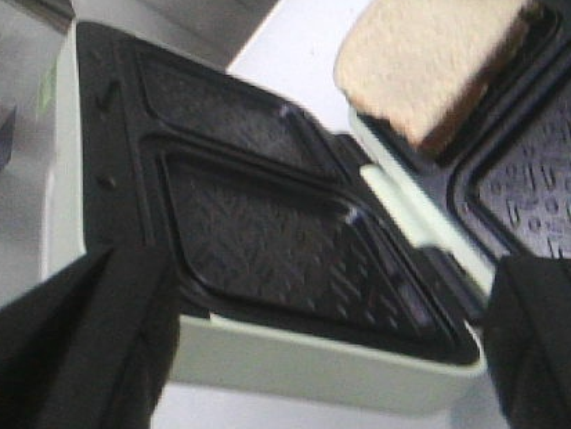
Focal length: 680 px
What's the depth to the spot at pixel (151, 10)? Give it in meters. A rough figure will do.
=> 1.48 m
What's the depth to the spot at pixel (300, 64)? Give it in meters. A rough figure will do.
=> 0.68 m
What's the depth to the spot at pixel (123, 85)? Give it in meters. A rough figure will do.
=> 0.32 m
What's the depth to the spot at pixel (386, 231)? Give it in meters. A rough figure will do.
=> 0.33 m
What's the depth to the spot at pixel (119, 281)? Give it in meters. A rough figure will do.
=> 0.10 m
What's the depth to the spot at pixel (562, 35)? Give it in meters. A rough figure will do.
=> 0.34 m
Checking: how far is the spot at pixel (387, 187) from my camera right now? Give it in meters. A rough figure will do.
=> 0.38 m
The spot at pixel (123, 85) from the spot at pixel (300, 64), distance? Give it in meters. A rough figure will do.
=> 0.38 m
